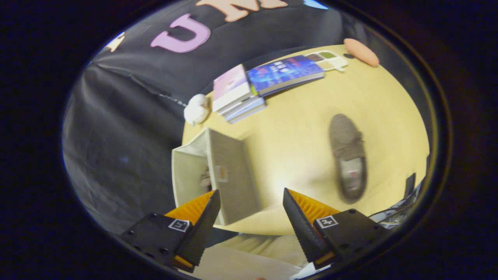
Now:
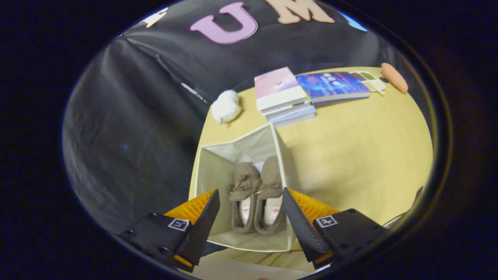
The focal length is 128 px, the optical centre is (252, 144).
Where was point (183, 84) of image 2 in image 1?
[161, 95]
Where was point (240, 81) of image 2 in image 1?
[208, 82]
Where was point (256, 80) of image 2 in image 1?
[215, 82]
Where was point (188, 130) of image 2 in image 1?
[174, 134]
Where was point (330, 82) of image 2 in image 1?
[279, 70]
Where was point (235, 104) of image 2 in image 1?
[202, 107]
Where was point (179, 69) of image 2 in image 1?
[154, 82]
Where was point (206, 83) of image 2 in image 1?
[180, 90]
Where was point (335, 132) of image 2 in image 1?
[285, 119]
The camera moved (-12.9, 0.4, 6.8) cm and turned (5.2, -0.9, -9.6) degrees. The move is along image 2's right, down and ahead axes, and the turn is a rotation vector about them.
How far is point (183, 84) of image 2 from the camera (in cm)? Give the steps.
In image 1: (161, 95)
Lens distortion: too large to triangulate
Depth by eye ≈ 69.1 cm
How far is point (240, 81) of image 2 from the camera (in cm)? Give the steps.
In image 1: (208, 82)
Lens distortion: too large to triangulate
Depth by eye ≈ 70.8 cm
